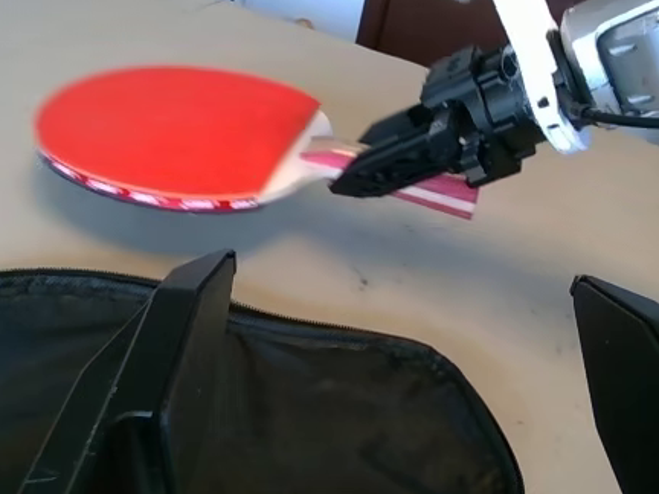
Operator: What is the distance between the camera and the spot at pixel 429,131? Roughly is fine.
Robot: Looks like 12 in.
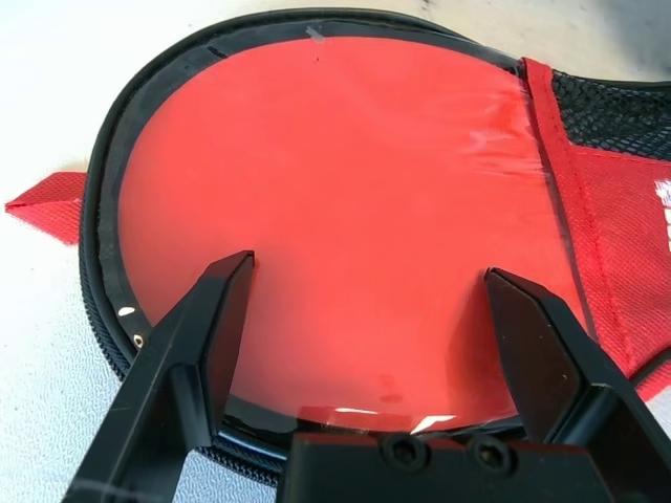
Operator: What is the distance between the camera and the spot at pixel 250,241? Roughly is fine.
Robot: Looks like 5 in.
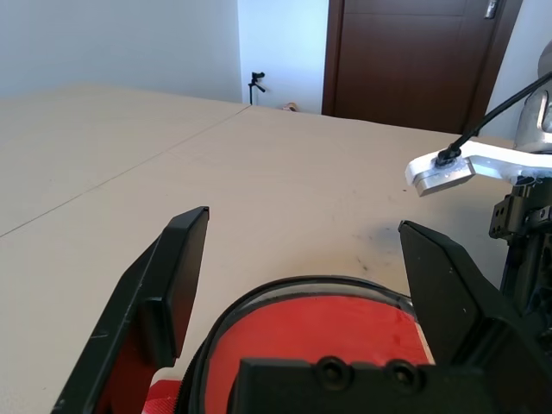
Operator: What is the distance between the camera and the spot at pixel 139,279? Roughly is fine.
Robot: Looks like 3 in.
